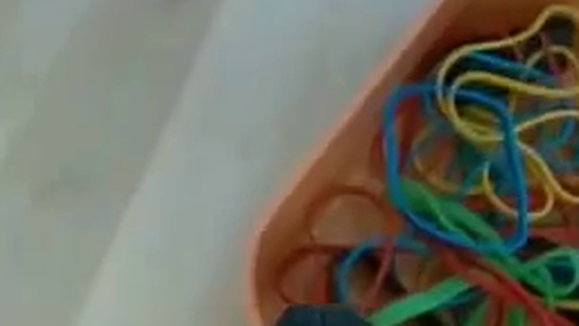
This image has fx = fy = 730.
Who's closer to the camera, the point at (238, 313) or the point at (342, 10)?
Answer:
The point at (238, 313)
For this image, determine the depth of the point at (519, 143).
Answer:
Approx. 11.1 inches
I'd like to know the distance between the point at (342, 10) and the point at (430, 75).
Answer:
Approx. 2.0 inches
